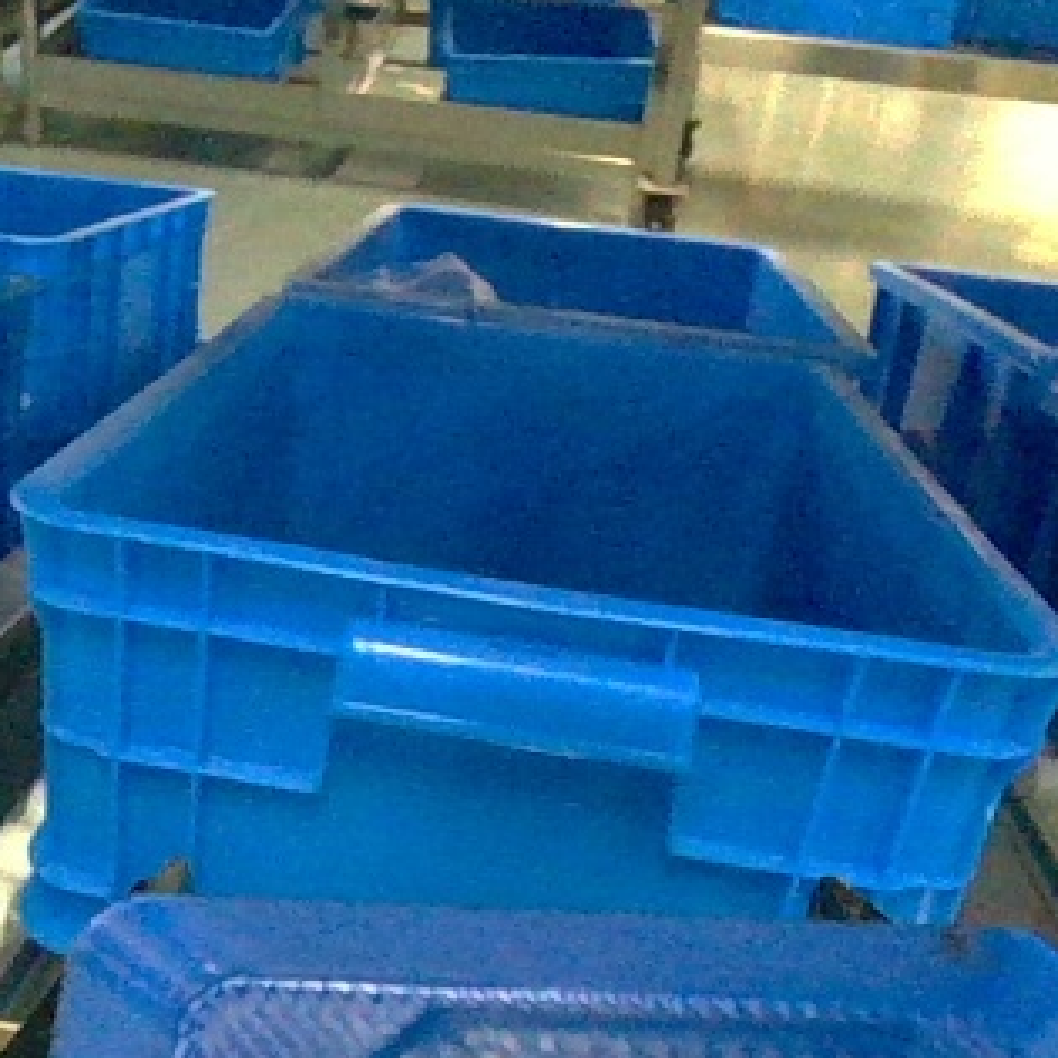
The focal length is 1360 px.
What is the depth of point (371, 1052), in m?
0.070
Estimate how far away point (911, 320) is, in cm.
105.1
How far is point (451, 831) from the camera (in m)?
0.418
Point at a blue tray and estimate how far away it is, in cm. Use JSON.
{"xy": [465, 612], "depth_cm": 38.1}
